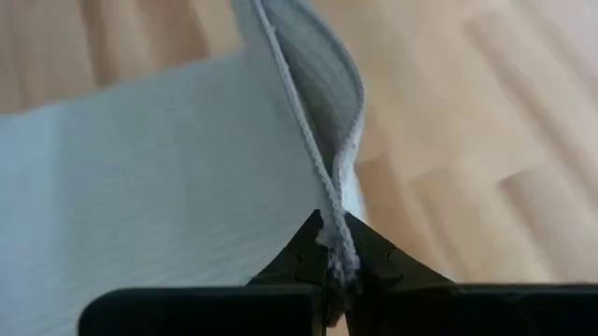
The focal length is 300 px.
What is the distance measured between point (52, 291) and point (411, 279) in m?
0.21

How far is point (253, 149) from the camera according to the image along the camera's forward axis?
0.20 metres

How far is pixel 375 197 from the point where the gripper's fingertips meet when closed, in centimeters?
8.4

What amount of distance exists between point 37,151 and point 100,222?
73mm

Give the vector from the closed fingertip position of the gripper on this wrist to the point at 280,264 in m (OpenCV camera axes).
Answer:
(-0.015, 0.002, -0.043)

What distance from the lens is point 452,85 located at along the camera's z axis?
206mm

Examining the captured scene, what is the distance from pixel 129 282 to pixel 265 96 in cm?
14.0

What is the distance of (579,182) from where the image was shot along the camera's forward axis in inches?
7.12

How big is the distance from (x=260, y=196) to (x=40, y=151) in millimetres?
157

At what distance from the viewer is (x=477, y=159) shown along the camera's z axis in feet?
0.62

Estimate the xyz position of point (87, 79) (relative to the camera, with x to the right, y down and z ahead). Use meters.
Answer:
(-0.161, -0.067, 0.226)

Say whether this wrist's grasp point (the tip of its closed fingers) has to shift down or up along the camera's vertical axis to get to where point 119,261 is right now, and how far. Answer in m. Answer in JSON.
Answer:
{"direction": "down", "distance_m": 0.037}

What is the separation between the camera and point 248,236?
0.18 m

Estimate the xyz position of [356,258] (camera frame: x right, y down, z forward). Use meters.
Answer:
(0.013, 0.021, 0.072)

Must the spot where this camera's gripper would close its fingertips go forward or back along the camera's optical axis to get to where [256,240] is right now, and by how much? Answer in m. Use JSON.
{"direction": "forward", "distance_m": 0.069}

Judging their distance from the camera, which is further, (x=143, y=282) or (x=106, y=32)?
(x=106, y=32)

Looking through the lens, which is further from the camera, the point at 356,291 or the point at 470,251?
the point at 470,251

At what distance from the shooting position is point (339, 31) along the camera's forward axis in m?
0.23

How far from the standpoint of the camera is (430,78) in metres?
0.21

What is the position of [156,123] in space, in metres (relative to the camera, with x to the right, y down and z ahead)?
(-0.100, -0.031, 0.208)

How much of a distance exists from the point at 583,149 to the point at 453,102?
0.08 metres

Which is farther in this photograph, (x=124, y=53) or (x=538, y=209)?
(x=124, y=53)

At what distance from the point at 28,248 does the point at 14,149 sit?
0.238ft

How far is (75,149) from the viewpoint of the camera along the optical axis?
0.20 meters

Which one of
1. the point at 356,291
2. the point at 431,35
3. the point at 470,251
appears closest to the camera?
the point at 356,291

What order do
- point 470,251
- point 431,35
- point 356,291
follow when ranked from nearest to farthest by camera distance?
point 356,291
point 470,251
point 431,35

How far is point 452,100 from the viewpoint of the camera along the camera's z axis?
20.2 cm
